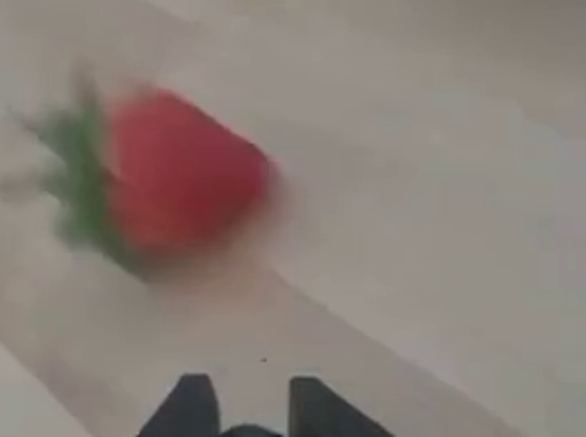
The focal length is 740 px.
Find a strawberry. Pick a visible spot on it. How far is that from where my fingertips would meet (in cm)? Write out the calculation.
Where the fingertips would meet: at (264, 427), depth ≈ 10.9 cm
Strawberry: at (160, 180), depth ≈ 14.0 cm
Ahead = object depth - fingertip depth = 14.0 - 10.9 = 3.1 cm
Right of the fingertips ≈ -1.7 cm
Down from the fingertips ≈ -4.1 cm
Straight-line distance = sqrt(ahead^2 + right^2 + down^2) = sqrt(3.1^2 + (-1.7)^2 + (-4.1)^2) = 5.4 cm
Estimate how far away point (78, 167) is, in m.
0.144
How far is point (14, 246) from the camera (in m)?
0.179
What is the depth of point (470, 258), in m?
0.138
